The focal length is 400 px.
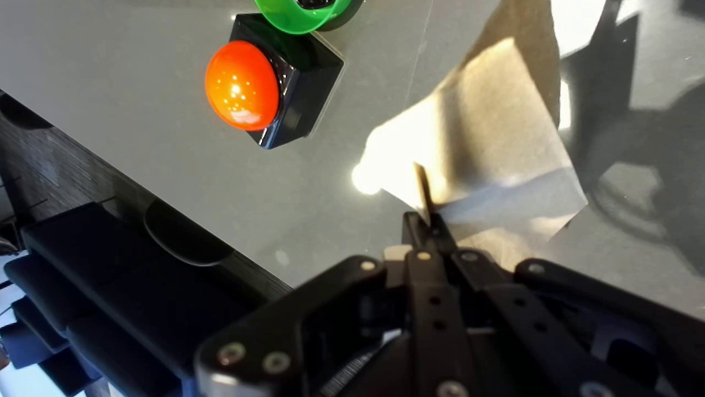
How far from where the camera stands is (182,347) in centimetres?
194.4

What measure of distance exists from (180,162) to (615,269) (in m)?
0.640

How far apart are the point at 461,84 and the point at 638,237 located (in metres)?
0.296

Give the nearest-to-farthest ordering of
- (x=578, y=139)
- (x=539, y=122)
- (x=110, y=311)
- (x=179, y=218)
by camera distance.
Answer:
(x=539, y=122) < (x=578, y=139) < (x=179, y=218) < (x=110, y=311)

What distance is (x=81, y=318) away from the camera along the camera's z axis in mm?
2155

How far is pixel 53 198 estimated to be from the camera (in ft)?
12.240

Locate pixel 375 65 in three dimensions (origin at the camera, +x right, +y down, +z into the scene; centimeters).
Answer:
(2.4, -13.8, 41.9)

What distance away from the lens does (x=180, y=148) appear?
679mm

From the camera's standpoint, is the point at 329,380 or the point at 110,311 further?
the point at 110,311

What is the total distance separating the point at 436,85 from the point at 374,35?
3.24 inches

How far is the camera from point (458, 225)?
169mm

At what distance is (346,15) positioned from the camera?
40.8cm

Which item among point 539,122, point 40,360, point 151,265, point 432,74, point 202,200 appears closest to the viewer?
point 539,122

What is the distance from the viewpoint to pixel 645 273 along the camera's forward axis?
355mm

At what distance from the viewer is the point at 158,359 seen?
6.370 feet

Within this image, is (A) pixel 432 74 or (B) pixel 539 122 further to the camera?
(A) pixel 432 74

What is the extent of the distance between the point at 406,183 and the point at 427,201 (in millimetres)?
11

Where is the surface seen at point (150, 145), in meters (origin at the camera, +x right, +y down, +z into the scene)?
(-0.367, -0.096, 0.730)

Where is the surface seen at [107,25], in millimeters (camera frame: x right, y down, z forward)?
(-399, -281, 657)

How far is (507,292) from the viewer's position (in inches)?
3.99

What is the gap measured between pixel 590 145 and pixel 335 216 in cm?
30.7

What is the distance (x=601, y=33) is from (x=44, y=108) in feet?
3.558

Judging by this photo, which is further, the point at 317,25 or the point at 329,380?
the point at 317,25
